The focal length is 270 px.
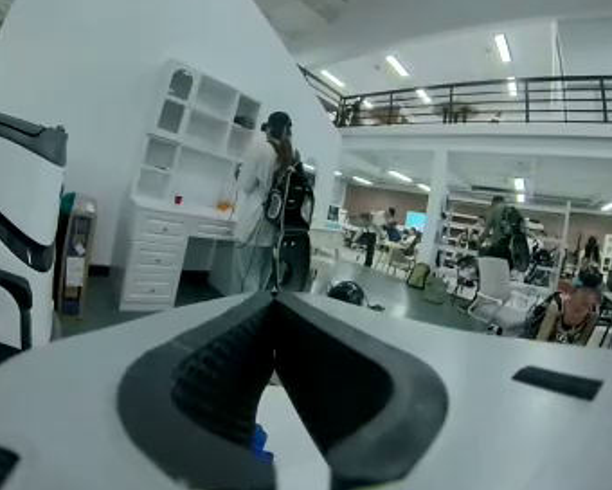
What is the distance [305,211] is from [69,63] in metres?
1.98

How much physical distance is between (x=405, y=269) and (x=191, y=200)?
4334 millimetres

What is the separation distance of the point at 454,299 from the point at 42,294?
4.58 meters

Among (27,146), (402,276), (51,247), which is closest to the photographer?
(27,146)

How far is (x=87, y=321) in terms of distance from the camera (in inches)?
53.44

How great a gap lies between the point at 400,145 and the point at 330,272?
112.76 inches

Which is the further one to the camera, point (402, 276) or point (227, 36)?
point (402, 276)

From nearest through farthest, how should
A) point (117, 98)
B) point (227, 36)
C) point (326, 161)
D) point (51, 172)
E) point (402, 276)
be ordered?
point (51, 172)
point (117, 98)
point (227, 36)
point (326, 161)
point (402, 276)

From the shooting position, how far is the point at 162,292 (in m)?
1.81

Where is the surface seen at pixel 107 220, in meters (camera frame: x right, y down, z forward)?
(-1.562, -0.107, 1.832)

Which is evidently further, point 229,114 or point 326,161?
point 326,161

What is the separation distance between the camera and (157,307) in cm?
181.6

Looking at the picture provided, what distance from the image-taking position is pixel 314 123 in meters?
3.15

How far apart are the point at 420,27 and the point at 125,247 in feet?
20.78

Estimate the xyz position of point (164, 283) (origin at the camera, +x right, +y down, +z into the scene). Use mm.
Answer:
(-967, 312, 1795)

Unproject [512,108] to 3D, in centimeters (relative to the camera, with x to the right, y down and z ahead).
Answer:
(390.4, -218.3, 401.2)

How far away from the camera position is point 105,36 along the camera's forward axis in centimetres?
127.5

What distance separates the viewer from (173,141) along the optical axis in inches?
72.00

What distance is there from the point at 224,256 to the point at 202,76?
1650mm

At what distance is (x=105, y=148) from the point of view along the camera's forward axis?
1620 millimetres

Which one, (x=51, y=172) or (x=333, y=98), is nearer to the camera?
(x=51, y=172)

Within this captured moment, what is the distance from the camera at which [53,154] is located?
25.14 inches

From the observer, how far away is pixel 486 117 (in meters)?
4.38
